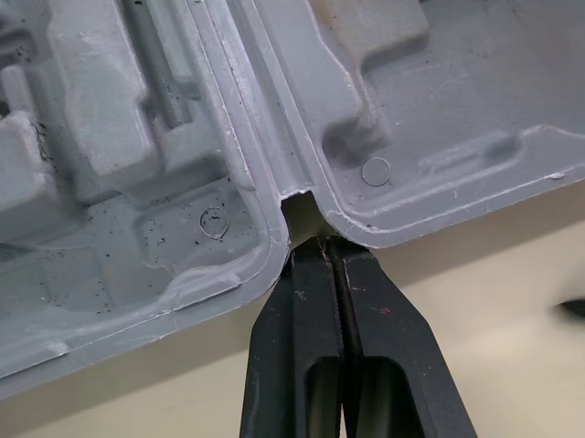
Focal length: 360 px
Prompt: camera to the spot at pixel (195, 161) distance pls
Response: That's 9.5 centimetres.

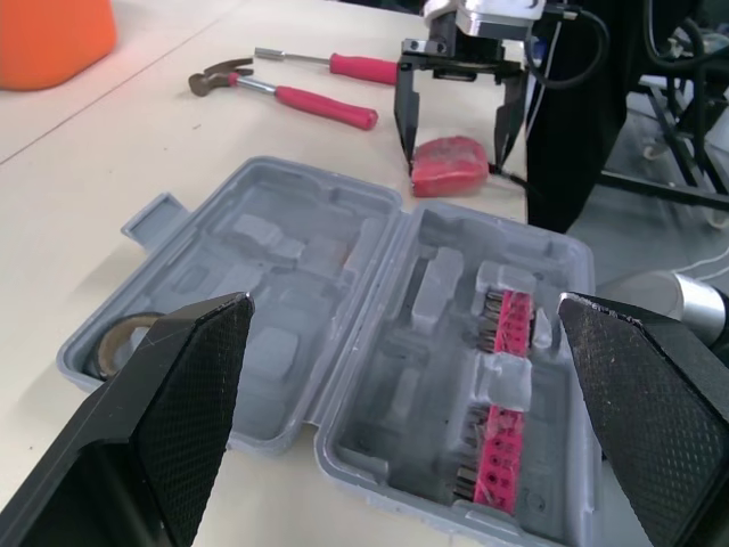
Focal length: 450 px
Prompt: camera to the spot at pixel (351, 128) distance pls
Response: That's 40.7 centimetres.

